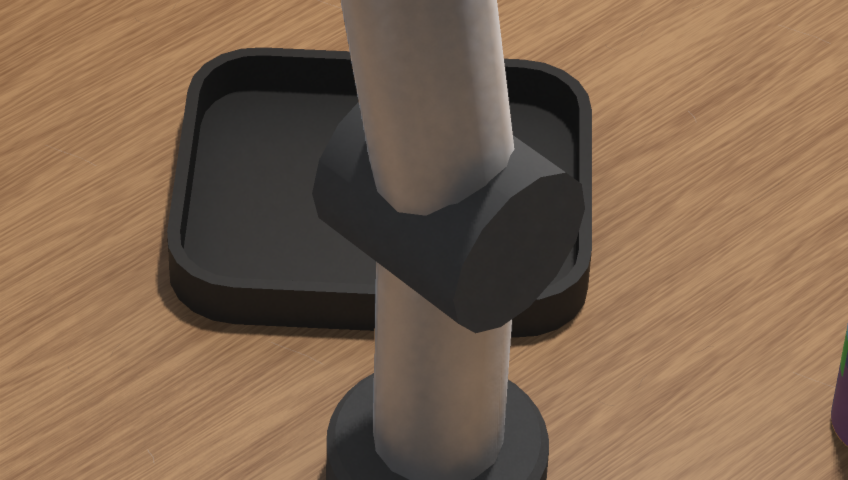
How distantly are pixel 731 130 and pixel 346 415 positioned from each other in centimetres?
31.0

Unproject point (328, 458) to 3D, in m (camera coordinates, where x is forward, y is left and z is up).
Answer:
(1.334, 0.044, -0.100)

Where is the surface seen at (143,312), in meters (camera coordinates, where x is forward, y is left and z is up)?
(1.437, 0.138, -0.036)

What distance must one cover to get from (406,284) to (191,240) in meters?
0.272

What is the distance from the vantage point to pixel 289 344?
1.424m

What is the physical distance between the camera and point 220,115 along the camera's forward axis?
153.3 centimetres

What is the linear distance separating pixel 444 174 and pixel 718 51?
44.7 centimetres

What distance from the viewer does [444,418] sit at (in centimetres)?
128.6

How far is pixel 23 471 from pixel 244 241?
179mm

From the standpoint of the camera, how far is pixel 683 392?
140.9cm

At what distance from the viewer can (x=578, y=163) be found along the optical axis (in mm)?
1492

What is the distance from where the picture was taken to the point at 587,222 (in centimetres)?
145.1

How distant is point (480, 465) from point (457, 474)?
1.2 centimetres

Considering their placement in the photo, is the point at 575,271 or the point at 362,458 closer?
the point at 362,458

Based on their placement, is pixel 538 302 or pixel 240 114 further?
pixel 240 114

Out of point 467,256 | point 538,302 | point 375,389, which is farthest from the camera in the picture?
point 538,302

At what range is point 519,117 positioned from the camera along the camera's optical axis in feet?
5.045

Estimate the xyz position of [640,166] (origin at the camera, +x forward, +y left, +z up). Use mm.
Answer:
(1518, -113, 38)

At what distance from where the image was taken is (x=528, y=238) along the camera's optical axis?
120.9 cm

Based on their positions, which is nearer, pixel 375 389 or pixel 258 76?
pixel 375 389

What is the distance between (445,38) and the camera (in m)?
1.108

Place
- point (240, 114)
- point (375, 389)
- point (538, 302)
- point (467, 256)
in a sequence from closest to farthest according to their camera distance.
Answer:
point (467, 256) < point (375, 389) < point (538, 302) < point (240, 114)

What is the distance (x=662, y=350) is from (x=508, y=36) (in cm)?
24.0
